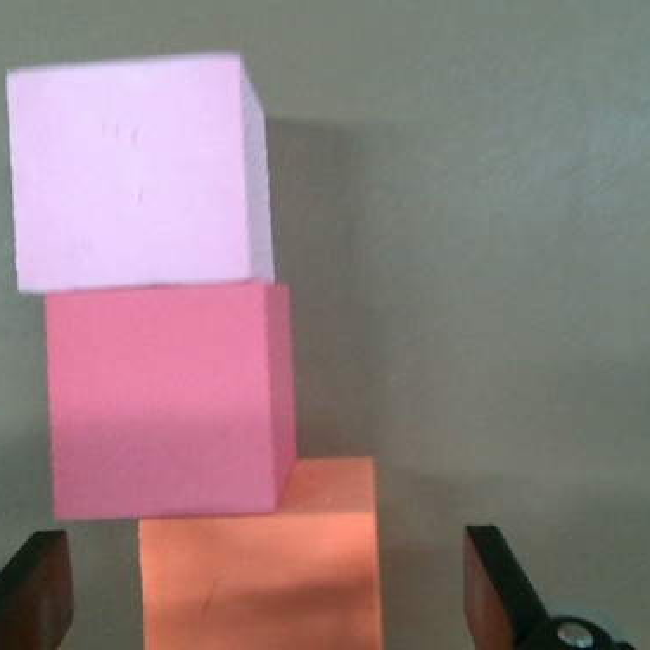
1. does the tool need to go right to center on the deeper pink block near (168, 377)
no
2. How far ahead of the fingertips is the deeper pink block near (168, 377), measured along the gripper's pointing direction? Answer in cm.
approx. 1.4 cm
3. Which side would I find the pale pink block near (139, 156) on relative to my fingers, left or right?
left
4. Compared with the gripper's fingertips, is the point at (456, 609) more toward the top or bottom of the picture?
bottom
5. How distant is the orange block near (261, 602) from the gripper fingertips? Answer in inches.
approx. 0.9 in
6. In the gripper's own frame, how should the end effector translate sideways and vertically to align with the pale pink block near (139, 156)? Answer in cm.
left by 3.4 cm, up by 9.4 cm
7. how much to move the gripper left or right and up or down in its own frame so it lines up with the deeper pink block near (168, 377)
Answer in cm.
left by 2.6 cm, up by 3.7 cm
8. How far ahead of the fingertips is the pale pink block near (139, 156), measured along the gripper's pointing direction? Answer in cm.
approx. 2.2 cm
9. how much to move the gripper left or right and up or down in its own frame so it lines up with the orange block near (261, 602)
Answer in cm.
left by 0.2 cm, down by 2.1 cm
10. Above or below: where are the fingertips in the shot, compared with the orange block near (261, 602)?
above
